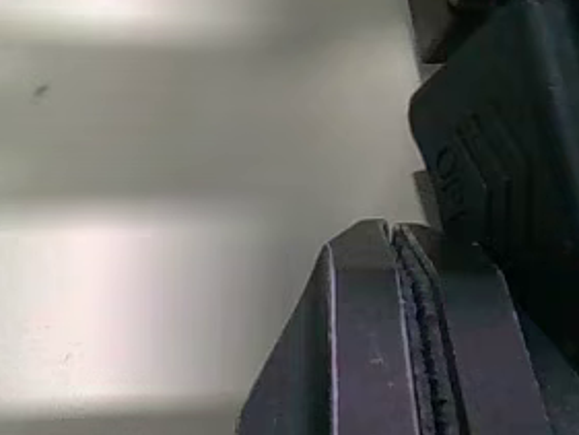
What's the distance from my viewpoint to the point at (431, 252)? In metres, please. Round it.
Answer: 0.08 metres
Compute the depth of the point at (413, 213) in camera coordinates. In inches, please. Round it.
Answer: 4 inches
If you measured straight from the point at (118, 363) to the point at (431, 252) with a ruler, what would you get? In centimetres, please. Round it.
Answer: 4 centimetres
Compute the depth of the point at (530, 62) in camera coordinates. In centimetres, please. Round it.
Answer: 8 centimetres
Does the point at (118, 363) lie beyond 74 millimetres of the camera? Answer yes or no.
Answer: yes
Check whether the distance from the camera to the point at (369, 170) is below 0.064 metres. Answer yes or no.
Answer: no
